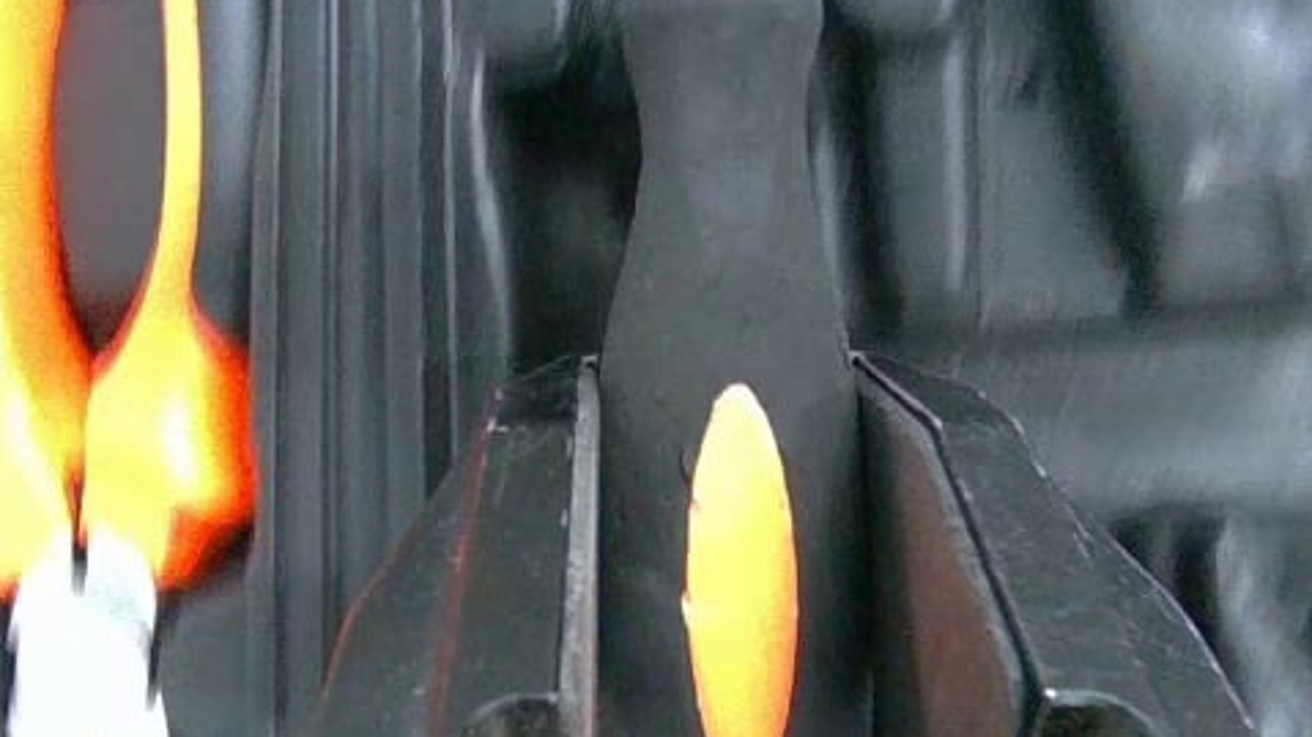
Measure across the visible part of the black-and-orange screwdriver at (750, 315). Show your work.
True size ≈ 1.8 cm
Edge pixels: (612, 315), (839, 315)
Size in pixels = 839 − 612 = 227 px
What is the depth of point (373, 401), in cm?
10.5
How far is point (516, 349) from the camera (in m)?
0.106
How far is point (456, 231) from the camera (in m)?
0.106
